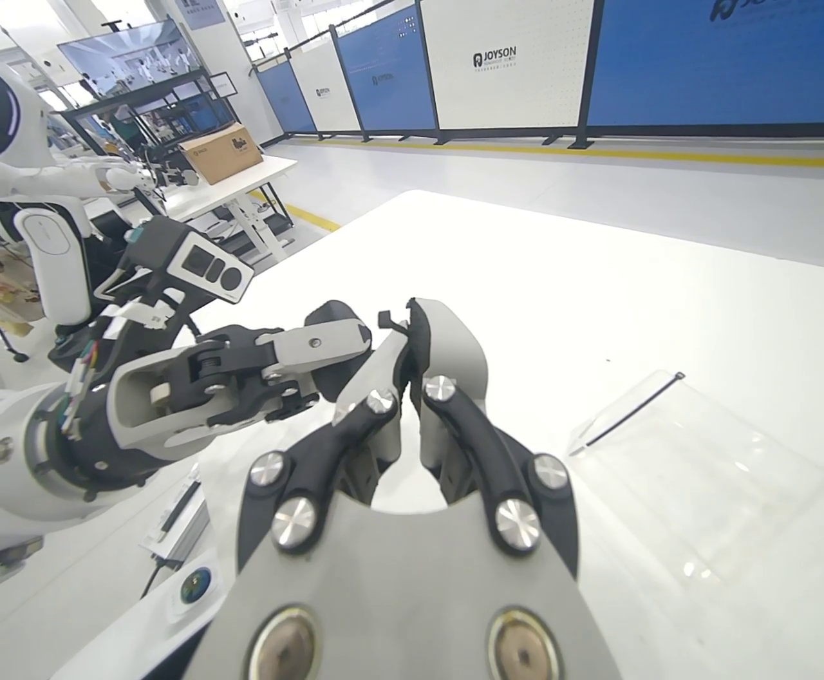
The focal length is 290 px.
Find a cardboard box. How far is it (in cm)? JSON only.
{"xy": [219, 154], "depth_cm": 136.3}
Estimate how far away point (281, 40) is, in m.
3.73
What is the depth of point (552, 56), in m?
1.79
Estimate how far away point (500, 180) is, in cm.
193.6
